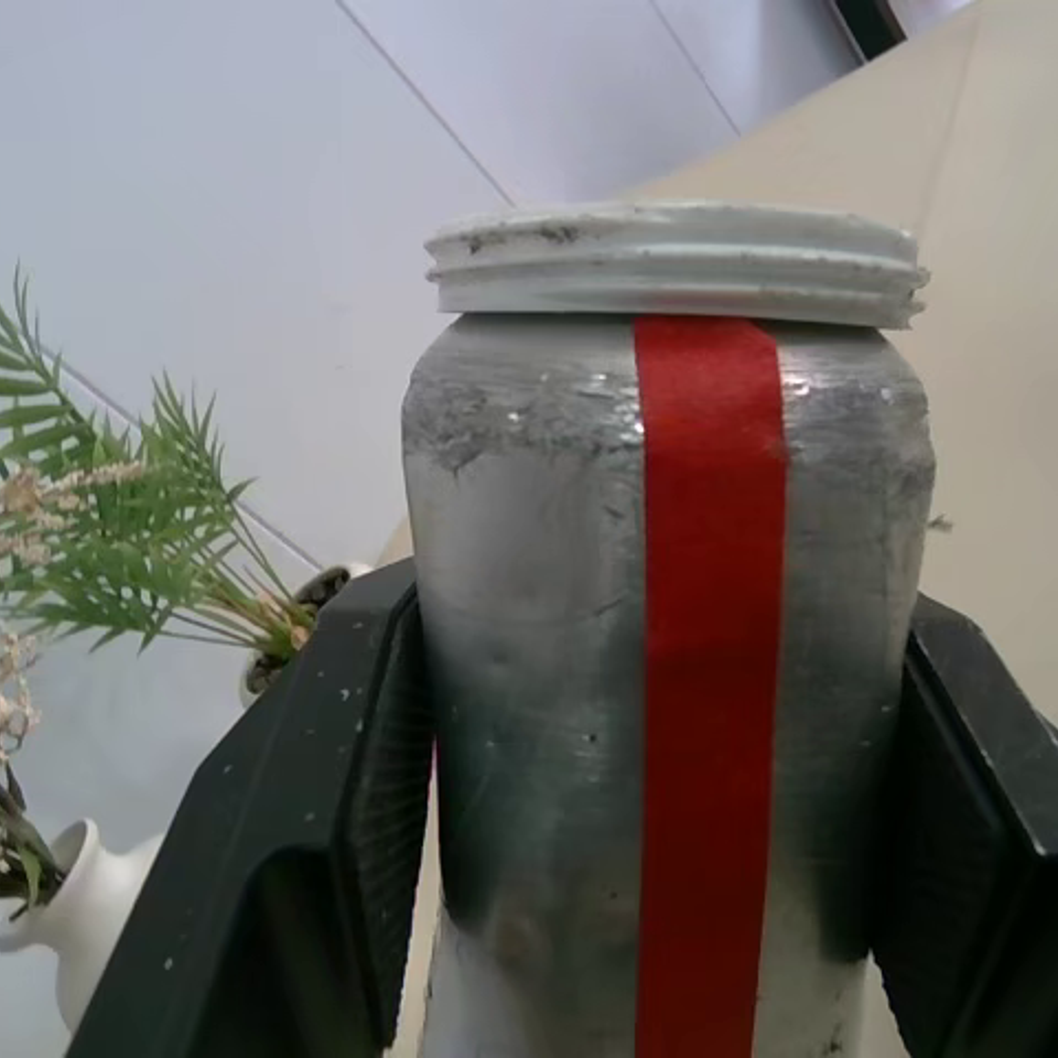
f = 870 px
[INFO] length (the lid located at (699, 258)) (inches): 1.6
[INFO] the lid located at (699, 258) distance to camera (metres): 0.063
